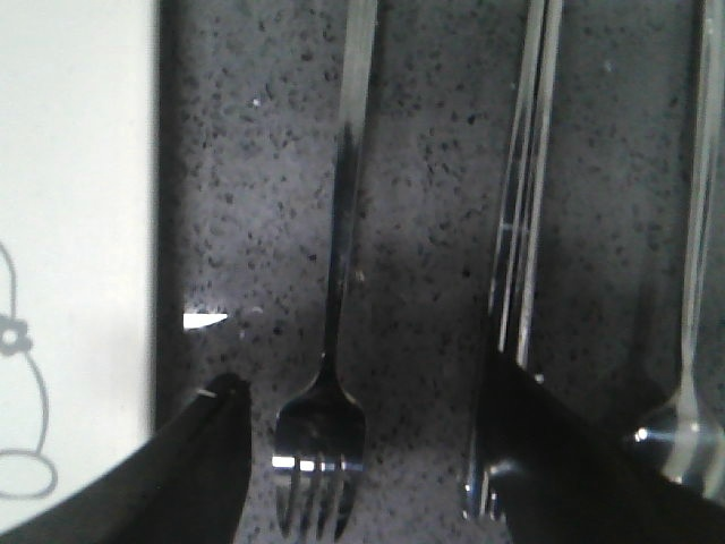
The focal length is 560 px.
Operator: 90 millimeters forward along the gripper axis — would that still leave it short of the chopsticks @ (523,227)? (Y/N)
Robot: N
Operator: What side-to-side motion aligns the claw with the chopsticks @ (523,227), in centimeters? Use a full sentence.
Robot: For the fingers to line up with the chopsticks @ (523,227), the hand should shift 4 centimeters to the right.
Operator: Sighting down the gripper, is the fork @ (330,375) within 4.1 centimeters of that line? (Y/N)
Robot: Y
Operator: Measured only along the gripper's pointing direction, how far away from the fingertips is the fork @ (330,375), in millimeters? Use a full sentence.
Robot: Counting only the direction the gripper points, the fork @ (330,375) is ahead of the jaw tips by 35 millimeters.
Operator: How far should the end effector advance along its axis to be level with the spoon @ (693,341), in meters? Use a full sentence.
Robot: The forward offset of the spoon @ (693,341) from the gripper's fingertips along the gripper's axis is 0.04 meters.
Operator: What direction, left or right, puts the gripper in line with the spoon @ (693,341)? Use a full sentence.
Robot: The side of the gripper that the spoon @ (693,341) is on is the right.
